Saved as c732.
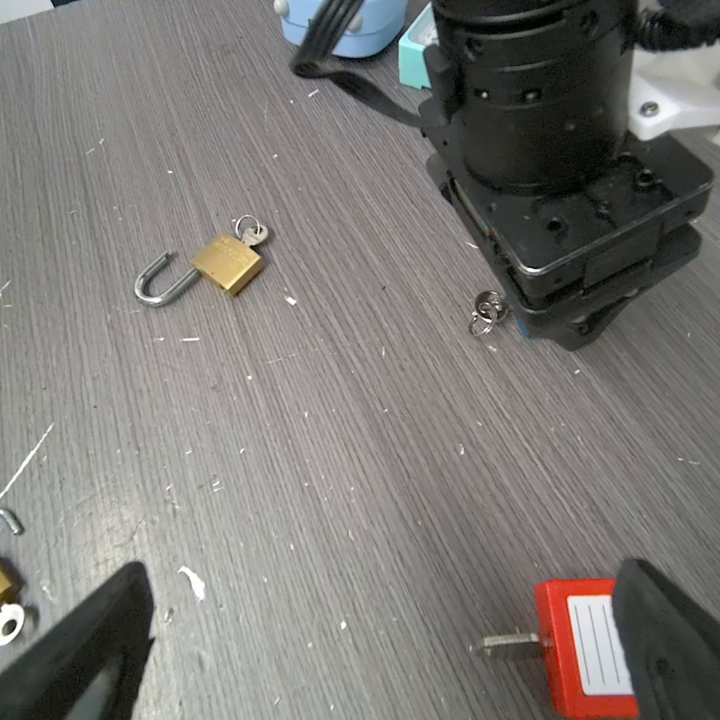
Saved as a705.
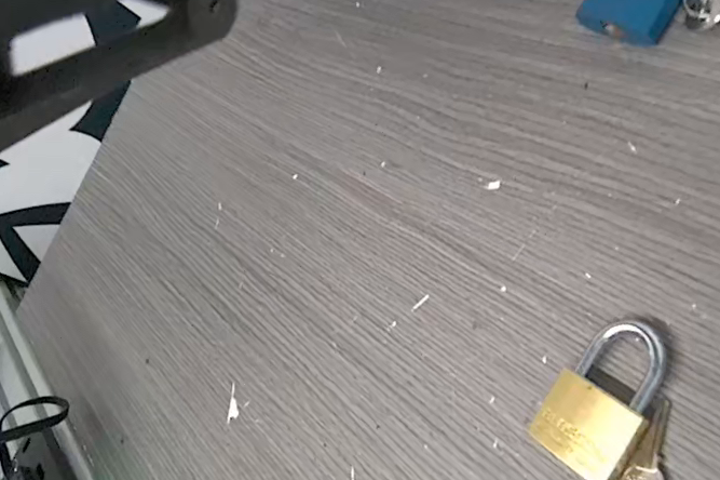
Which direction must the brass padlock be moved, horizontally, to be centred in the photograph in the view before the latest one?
right
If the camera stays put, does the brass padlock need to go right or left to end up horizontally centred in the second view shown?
left
